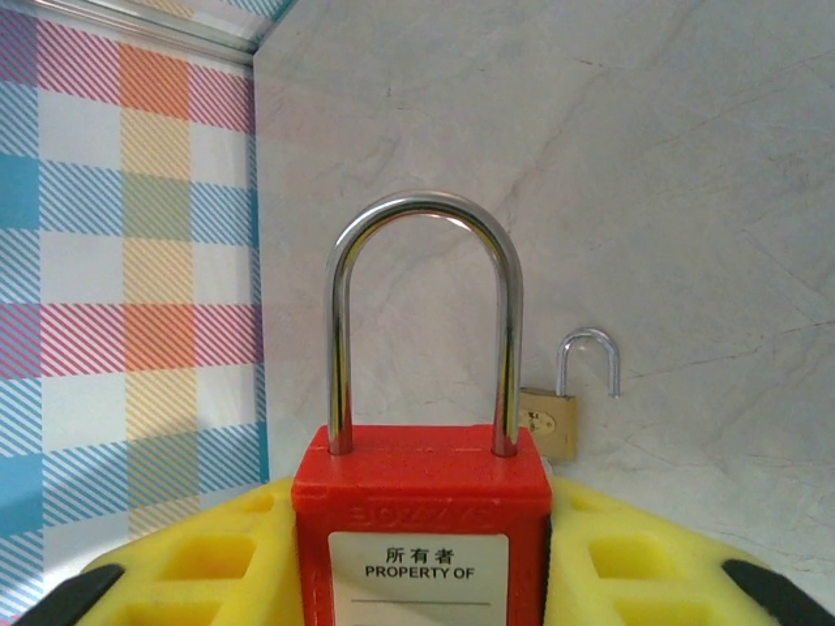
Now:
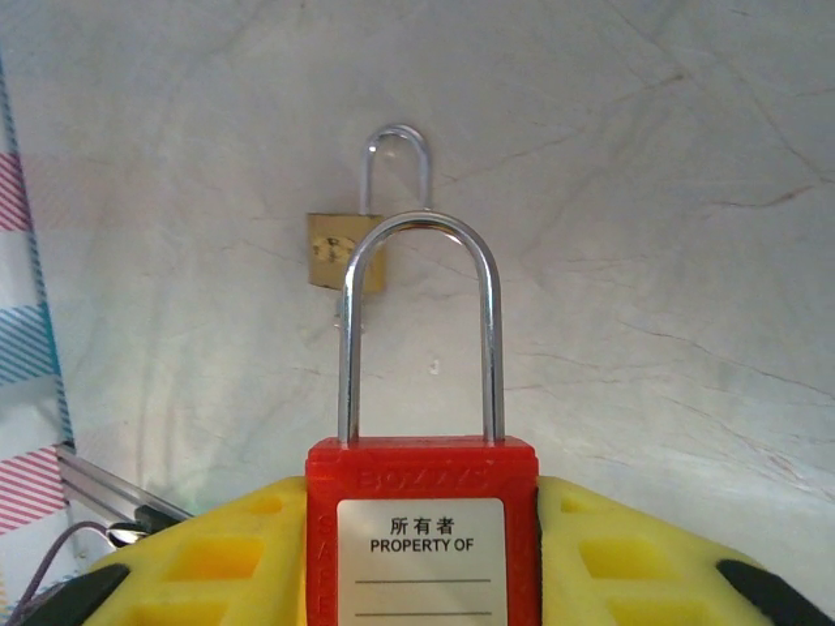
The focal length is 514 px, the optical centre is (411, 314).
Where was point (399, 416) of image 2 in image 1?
hidden
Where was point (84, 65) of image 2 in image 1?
[324, 252]
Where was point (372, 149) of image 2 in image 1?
[566, 342]
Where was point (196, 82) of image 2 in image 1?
[416, 275]
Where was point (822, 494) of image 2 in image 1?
out of view
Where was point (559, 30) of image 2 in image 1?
[730, 273]
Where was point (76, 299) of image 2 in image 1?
[292, 424]
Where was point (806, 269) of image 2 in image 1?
out of view
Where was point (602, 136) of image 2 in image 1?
[774, 357]
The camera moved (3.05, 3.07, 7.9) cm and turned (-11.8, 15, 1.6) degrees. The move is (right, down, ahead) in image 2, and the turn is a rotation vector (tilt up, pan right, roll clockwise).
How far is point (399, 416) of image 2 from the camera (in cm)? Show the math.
Match in image 1: hidden, so can't triangulate
Estimated depth ≈ 28.0 cm
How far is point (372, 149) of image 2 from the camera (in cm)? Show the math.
Match in image 1: (566, 342)
Lens distortion: small
With the camera's turn undone = (566, 342) rotated by (11.8, -15, -1.6) degrees = (427, 234)
Disparity in y = 234 − 149 = 85 px
Pixels from centre = 234 − 314 = -80 px
Depth = (focal length × move down − pixels from centre × move ahead) ÷ disparity = (514 × 3.07 − (-80) × 7.9) ÷ 85 = (1577.98 − (-632)) ÷ 85 = 2209.98 ÷ 85 = 26.0 cm
